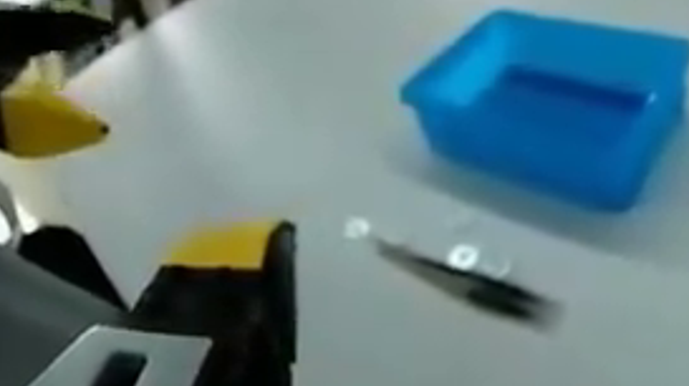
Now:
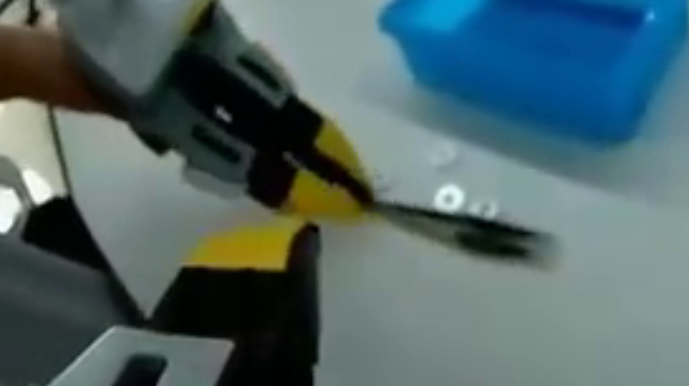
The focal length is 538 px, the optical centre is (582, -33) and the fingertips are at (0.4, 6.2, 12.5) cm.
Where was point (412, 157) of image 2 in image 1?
[428, 219]
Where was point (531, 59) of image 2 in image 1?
[545, 135]
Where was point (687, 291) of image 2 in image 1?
[684, 343]
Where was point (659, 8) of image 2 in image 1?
[660, 92]
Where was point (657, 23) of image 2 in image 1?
[657, 105]
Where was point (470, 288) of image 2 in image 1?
[483, 341]
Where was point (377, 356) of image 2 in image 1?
out of view
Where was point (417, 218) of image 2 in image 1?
[432, 271]
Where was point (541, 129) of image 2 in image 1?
[548, 197]
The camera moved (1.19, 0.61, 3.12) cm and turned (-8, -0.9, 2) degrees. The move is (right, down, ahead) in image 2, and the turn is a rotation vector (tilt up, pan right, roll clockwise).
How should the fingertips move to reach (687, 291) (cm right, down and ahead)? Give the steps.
Same point in image 1: (684, 343)
Lens distortion: too large to triangulate
Depth by eye ≈ 19.9 cm
Right of the camera ≈ 4.6 cm
Down from the camera ≈ 14.0 cm
From the fingertips = (right, down, depth) - fingertips = (4.6, 14.0, 19.9) - (0.4, 6.2, 12.5) = (4.2, 7.8, 7.4) cm
Between the fingers? no
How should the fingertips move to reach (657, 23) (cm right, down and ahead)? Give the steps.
Same point in image 1: (657, 105)
Lens distortion: too large to triangulate
Depth by eye ≈ 28.4 cm
Right of the camera = (x - centre x) * depth / focal length = (657 - 582) * 28.4 / 538 = 4.0 cm
Down from the camera = (y - centre y) * depth / focal length = (23 - (-33)) * 28.4 / 538 = 3.0 cm
From the fingertips = (right, down, depth) - fingertips = (4.0, 3.0, 28.4) - (0.4, 6.2, 12.5) = (3.6, -3.2, 15.9) cm
Between the fingers? no
